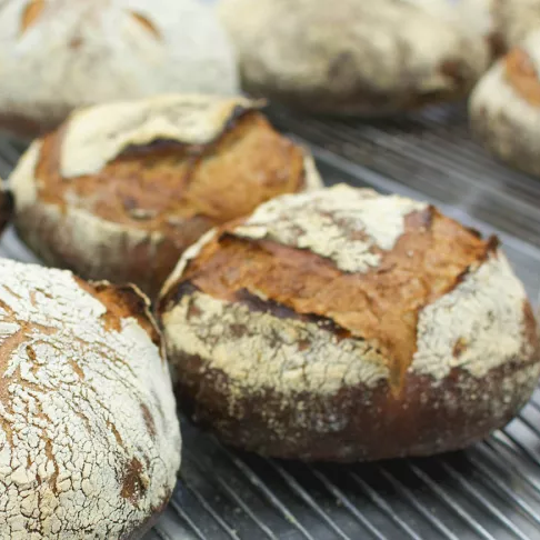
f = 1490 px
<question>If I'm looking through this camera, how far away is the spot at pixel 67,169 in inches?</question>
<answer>around 39.1 inches</answer>
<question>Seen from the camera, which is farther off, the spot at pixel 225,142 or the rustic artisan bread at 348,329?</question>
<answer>the spot at pixel 225,142</answer>
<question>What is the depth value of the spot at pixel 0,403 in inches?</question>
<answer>around 28.4 inches</answer>
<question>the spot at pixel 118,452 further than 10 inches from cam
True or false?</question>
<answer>true</answer>
